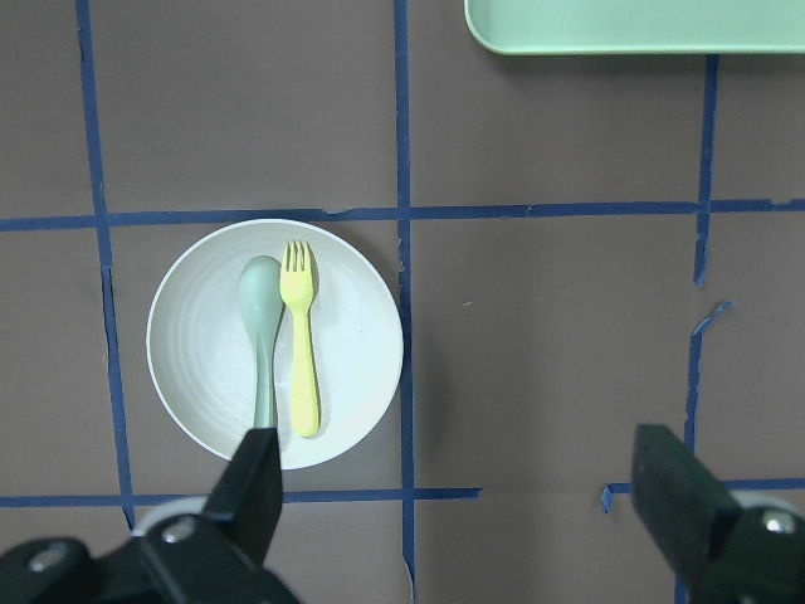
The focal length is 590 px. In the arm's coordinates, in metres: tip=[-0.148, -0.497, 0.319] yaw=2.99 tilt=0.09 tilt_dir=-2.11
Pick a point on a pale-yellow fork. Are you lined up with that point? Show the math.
Pale-yellow fork: pixel (298, 342)
Where the gripper would land: (423, 299)
Error right in the picture ~ -0.100 m
Error up in the picture ~ -0.030 m
Picture right, in the arm's axes = (cos(yaw), sin(yaw)) = (cos(2.99), sin(2.99)) = (-0.989, 0.151)
Picture up, in the arm's axes = (-sin(yaw), cos(yaw)) = (-0.151, -0.989)
Move = error right * picture right + error up * picture up = -0.100 * (-0.989, 0.151) + (-0.030) * (-0.151, -0.989) = (0.103, 0.015) m
Goal = tip + move = (-0.148, -0.497) + (0.103, 0.015) = (-0.045, -0.482) m
Distance to move = sqrt(0.103**2 + 0.015**2) = 0.104 m
Lined up (within 0.02 m)? 0.104 >= 0.02, so no
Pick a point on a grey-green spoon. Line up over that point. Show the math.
Grey-green spoon: pixel (260, 335)
Where the gripper would land: (423, 299)
Error right in the picture ~ -0.129 m
Error up in the picture ~ -0.024 m
Picture right, in the arm's axes = (cos(yaw), sin(yaw)) = (cos(2.99), sin(2.99)) = (-0.989, 0.151)
Picture up, in the arm's axes = (-sin(yaw), cos(yaw)) = (-0.151, -0.989)
Move = error right * picture right + error up * picture up = -0.129 * (-0.989, 0.151) + (-0.024) * (-0.151, -0.989) = (0.131, 0.004) m
Goal = tip + move = (-0.148, -0.497) + (0.131, 0.004) = (-0.017, -0.493) m
Distance to move = sqrt(0.131**2 + 0.004**2) = 0.131 m
Already lined up (within 0.02 m)? 0.131 >= 0.02, so no
